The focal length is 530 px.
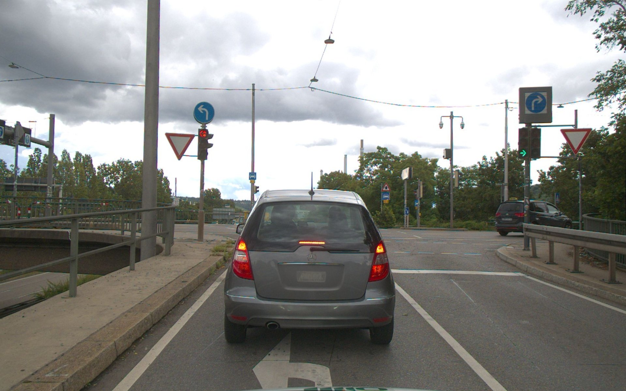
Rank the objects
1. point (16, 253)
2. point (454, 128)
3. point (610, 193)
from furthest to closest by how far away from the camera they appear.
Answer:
point (454, 128) > point (16, 253) > point (610, 193)

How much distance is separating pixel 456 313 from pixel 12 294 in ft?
172

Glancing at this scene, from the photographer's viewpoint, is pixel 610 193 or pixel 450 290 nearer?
pixel 450 290

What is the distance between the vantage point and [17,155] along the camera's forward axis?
16767mm

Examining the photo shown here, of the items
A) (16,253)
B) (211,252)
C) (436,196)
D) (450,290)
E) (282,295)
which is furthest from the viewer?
(436,196)

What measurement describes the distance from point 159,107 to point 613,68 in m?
16.4

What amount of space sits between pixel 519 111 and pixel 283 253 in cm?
1245

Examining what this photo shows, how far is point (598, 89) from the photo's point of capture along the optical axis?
20417 mm

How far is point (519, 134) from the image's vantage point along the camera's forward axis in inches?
612

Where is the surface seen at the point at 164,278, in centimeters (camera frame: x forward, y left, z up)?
(822, 241, -128)

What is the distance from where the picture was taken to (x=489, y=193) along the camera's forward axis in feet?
160

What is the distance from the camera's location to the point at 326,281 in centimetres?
516

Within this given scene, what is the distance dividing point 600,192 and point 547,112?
3.59 meters

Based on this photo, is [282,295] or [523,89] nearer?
[282,295]

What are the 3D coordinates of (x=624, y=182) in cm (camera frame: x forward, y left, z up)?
(1565, -912, 29)

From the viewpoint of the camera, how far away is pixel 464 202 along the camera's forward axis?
166 feet

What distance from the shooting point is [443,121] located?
1165 inches

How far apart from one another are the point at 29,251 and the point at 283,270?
15.9 meters

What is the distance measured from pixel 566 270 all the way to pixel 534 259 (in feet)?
6.88

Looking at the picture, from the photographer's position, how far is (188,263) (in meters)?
10.2

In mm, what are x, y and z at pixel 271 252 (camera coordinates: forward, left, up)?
(5038, 445, -550)

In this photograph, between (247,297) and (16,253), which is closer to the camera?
(247,297)

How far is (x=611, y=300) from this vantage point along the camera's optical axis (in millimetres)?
8188
